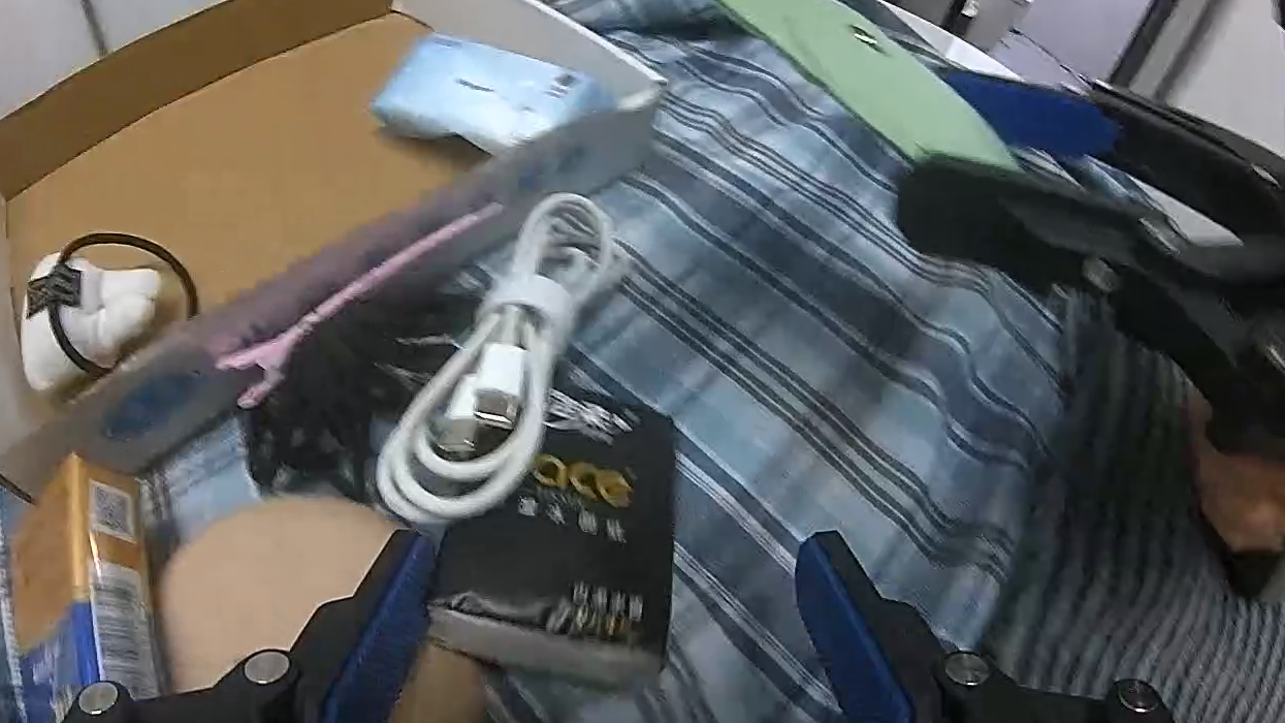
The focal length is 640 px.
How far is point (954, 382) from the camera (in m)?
0.195
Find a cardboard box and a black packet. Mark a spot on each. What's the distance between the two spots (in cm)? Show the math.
Cardboard box: at (230, 140), depth ≈ 21.5 cm
Black packet: at (563, 578), depth ≈ 11.5 cm
Difference across the image ≈ 20.1 cm
Depth difference = 21.5 - 11.5 = 10.0 cm
Distance = √(difference across the image² + depth difference²) = √(20.1² + 10.0²) = 22.5 cm
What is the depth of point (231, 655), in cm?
10.8
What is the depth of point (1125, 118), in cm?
12.1
